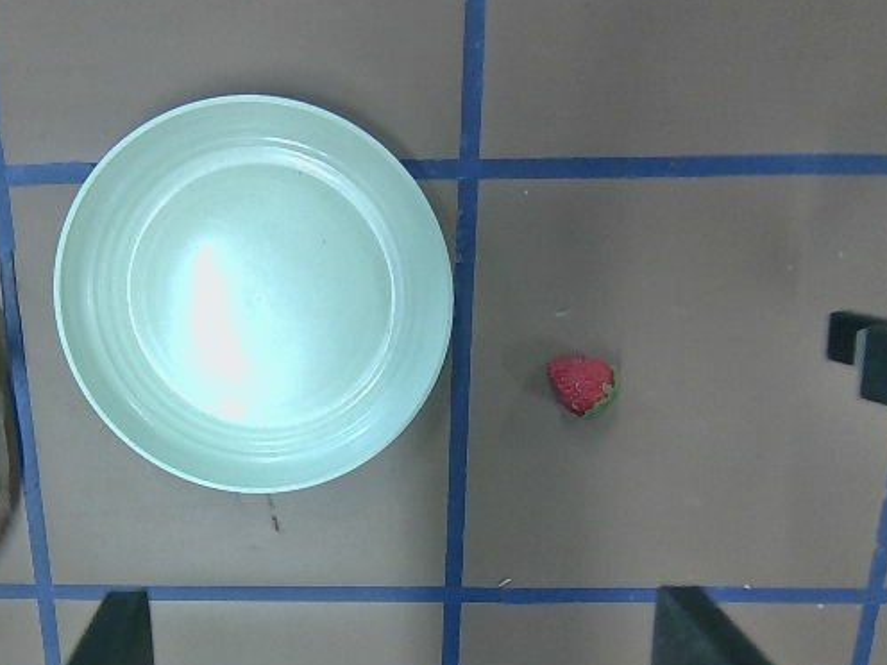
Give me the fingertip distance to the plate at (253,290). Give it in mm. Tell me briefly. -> The gap between the jaw tips and the plate at (253,290) is about 295 mm.
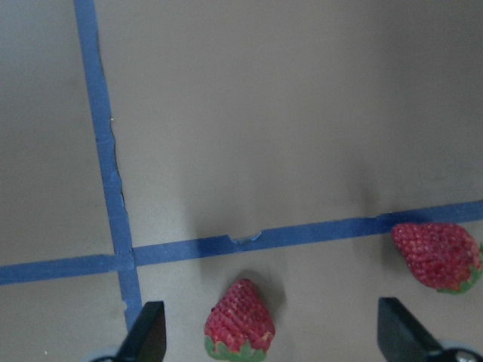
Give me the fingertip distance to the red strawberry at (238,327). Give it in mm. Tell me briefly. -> The gap between the jaw tips and the red strawberry at (238,327) is about 17 mm.
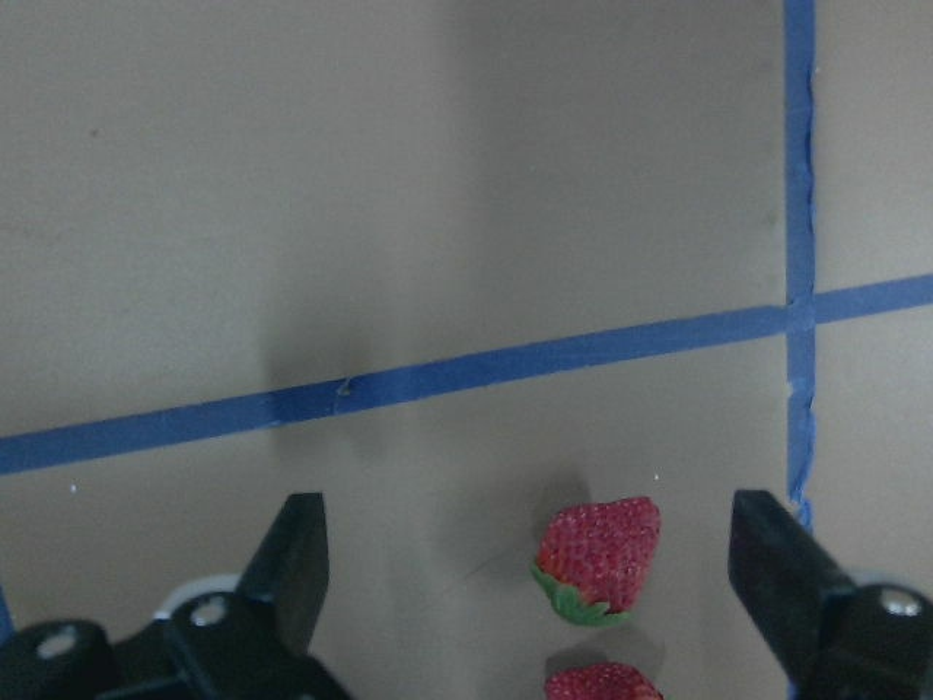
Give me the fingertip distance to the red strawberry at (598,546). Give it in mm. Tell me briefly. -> The gap between the jaw tips and the red strawberry at (598,546) is about 34 mm.
